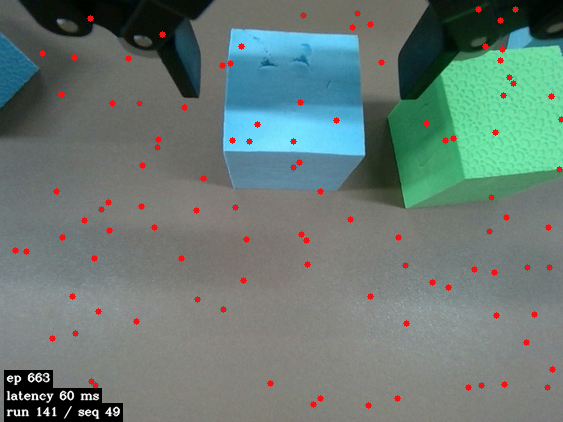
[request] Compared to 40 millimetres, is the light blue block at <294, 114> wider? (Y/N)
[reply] Y
